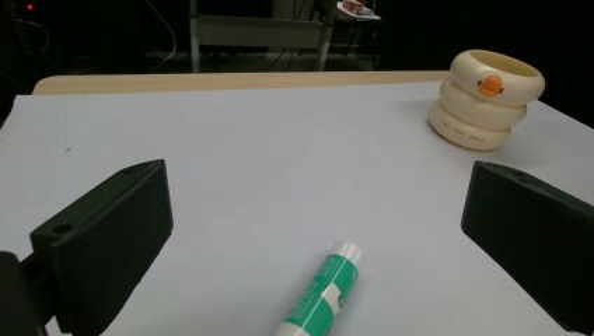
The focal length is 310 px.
Prompt: 6 inches — is point <23, 151> closer than that to the camera? Return a boolean.
Response: false

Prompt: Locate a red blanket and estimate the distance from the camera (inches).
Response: I don't see any red blanket in this image.

Prompt: Is a glue stick in the frame? Return a boolean.
Response: true

